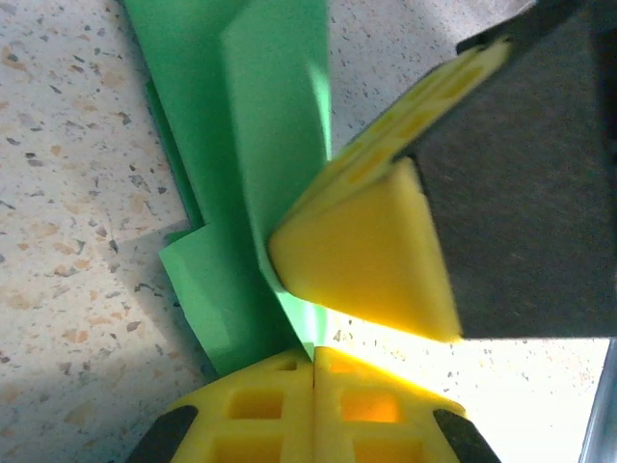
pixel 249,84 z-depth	0.094 m
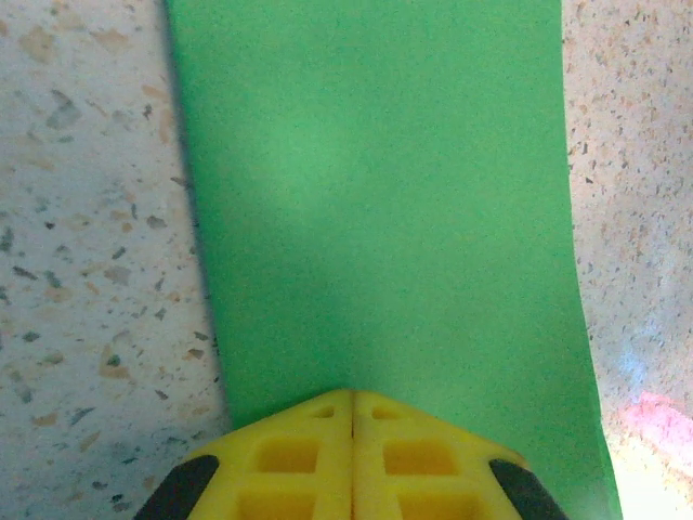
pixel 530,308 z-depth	0.118 m
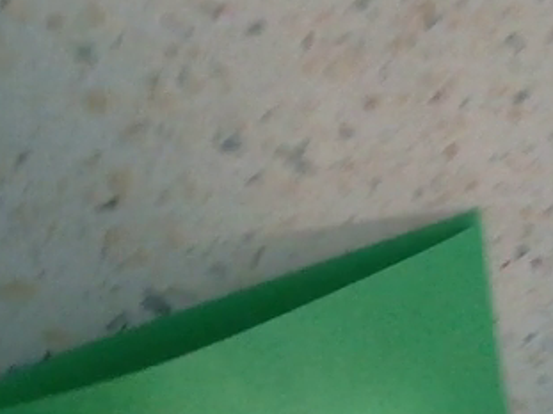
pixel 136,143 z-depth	0.102 m
